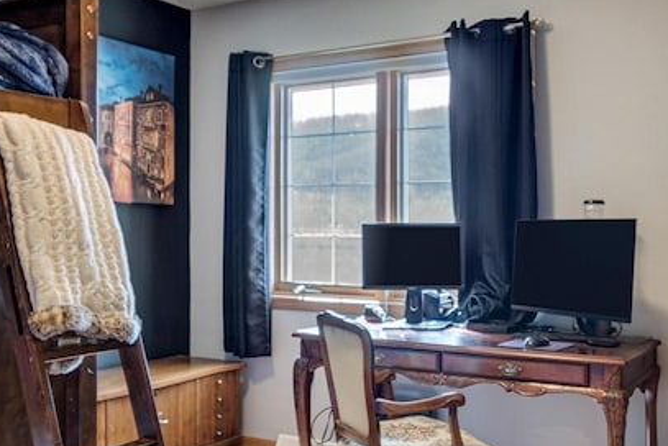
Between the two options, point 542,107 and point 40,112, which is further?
point 542,107

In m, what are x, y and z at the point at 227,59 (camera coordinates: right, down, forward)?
(-0.61, -0.93, 4.37)

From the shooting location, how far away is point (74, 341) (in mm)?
1938

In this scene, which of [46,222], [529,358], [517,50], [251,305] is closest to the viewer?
[46,222]

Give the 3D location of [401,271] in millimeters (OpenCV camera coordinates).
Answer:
(304, 219, 3435)

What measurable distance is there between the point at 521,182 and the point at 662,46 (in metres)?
0.80

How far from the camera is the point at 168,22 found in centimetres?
437

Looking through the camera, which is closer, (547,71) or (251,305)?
(547,71)

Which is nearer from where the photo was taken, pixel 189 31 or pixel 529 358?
pixel 529 358

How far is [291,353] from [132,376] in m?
2.15

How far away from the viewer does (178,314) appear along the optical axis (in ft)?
14.5

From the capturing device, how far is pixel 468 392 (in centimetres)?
360

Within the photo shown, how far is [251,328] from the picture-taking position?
408 cm

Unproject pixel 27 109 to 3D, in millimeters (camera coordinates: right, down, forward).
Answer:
(-846, -314, 2120)

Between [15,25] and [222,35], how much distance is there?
208 cm

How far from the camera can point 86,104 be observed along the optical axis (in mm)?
2272

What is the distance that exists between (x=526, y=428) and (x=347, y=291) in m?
1.13

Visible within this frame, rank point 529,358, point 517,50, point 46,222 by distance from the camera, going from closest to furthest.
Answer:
1. point 46,222
2. point 529,358
3. point 517,50

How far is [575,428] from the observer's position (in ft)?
10.9

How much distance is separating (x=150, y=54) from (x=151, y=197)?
0.78 m

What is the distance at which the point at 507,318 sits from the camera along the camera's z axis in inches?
132

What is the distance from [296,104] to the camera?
166 inches

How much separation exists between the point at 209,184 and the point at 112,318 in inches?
99.3
